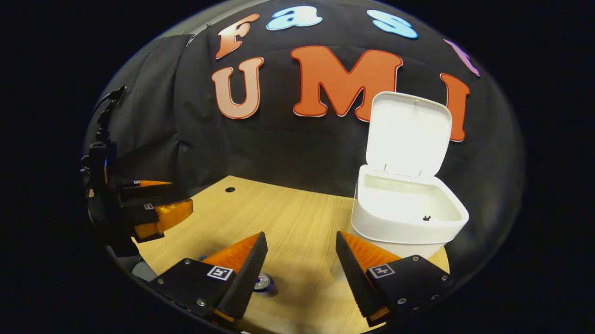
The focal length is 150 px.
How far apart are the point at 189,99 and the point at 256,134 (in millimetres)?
431

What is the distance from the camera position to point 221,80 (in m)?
0.497

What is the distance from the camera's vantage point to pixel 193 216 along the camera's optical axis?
1.507 feet

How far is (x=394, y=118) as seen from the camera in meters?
0.242

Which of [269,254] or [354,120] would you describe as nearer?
[269,254]

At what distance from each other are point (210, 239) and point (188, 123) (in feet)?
2.088

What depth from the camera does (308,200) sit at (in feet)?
1.970

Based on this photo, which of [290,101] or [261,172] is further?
[261,172]

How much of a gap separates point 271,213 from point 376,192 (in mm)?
366

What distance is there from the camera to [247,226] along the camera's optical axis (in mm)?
447

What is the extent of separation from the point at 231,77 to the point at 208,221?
0.684m

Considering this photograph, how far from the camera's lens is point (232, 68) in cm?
46.0

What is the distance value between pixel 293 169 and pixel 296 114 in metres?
0.257

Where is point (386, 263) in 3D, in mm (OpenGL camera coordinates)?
(58, -68, -66)

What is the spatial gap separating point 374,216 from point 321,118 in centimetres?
43.1

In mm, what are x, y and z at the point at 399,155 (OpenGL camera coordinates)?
(221, 38, -270)

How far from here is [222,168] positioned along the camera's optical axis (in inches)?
28.89

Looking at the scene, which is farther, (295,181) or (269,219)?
(295,181)

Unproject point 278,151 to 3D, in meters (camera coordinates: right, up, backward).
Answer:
(-0.082, 0.091, -0.618)

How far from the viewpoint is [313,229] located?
1.442 feet

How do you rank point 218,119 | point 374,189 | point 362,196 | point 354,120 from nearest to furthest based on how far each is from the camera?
1. point 362,196
2. point 374,189
3. point 354,120
4. point 218,119

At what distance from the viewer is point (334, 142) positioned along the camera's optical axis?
0.516 m

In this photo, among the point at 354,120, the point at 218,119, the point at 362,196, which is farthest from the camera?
the point at 218,119
